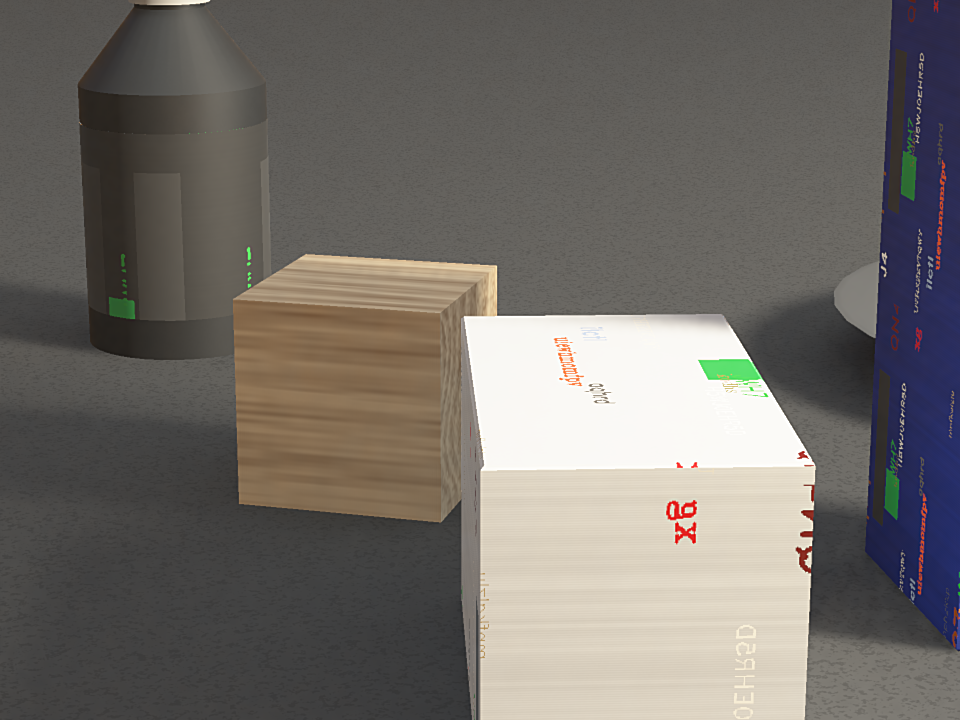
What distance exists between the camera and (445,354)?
2.047 ft

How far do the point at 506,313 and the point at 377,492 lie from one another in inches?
9.77

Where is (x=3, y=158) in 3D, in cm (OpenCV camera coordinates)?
(-26.6, -11.3, 121.7)

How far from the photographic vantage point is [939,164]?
0.537 meters

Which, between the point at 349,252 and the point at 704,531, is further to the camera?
the point at 349,252

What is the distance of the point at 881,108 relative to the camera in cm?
139.5

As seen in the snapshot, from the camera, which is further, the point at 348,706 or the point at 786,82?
the point at 786,82

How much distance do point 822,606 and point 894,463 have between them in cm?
4.3

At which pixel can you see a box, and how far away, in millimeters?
[629,523], 438 millimeters

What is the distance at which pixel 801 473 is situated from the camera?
43.7cm

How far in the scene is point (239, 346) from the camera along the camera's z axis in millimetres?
635

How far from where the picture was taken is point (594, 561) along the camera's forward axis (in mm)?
440

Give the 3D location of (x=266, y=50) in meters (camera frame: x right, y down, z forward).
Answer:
(-0.164, -0.238, 1.679)

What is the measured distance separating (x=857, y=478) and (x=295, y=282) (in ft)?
0.599

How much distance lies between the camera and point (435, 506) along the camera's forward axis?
2.071 feet

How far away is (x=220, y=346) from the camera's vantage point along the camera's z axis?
0.809 metres

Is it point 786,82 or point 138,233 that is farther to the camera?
point 786,82

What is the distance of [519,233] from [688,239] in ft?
0.260
